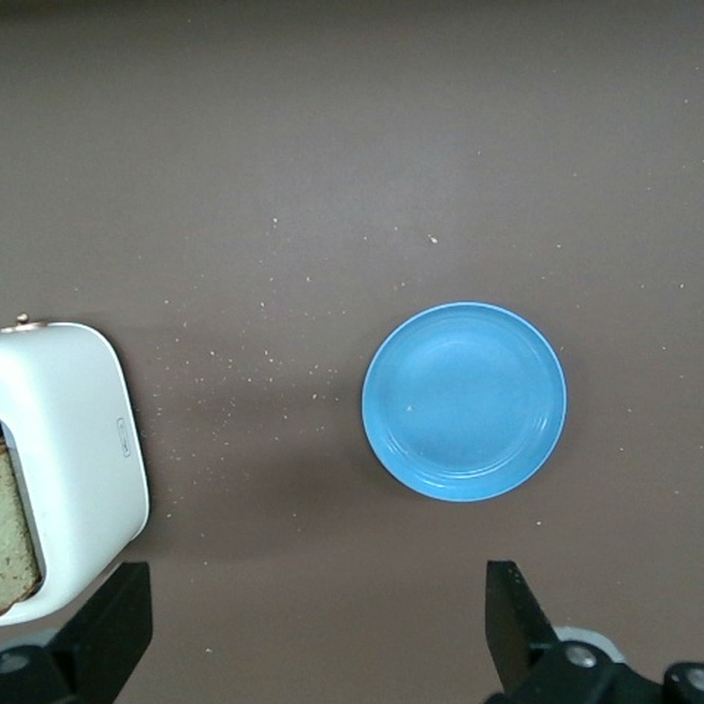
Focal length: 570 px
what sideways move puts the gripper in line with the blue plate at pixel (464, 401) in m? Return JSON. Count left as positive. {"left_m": -0.116}
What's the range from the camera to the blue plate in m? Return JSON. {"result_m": 0.567}
